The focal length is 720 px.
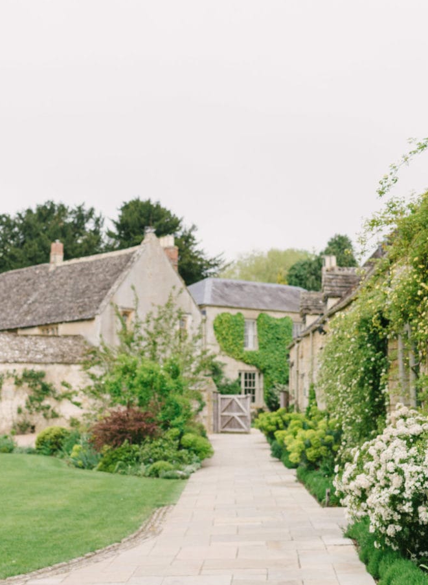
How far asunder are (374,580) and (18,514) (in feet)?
19.5

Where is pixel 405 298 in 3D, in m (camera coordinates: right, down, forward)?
(2.39, 0.08, 8.98)

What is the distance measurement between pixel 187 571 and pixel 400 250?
4630 mm

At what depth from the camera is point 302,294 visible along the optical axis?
2710 centimetres

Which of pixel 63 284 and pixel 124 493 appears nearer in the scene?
pixel 124 493

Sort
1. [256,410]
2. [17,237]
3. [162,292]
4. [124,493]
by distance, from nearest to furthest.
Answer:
[124,493]
[162,292]
[256,410]
[17,237]

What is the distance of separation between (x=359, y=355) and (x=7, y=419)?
16.0 m

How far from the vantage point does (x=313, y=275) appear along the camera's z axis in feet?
169

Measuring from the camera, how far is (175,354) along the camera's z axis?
819 inches

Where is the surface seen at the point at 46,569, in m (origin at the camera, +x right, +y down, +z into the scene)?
(-1.71, 2.84, 7.36)

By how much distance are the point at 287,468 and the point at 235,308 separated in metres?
21.7

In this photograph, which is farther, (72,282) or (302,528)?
(72,282)

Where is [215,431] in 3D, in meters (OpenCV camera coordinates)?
(0.06, 6.40, 33.07)

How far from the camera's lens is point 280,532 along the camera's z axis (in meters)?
9.32

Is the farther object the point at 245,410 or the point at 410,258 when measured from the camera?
the point at 245,410

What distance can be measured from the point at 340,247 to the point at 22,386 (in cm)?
3398

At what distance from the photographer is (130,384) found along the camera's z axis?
18.5m

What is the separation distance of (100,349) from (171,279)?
625cm

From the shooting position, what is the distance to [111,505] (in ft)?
37.8

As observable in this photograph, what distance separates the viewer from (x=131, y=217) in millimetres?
49507

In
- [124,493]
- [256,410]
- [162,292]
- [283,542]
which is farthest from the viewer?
[256,410]

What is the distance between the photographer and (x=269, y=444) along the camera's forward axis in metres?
25.4

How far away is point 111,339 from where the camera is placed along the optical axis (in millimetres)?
29387
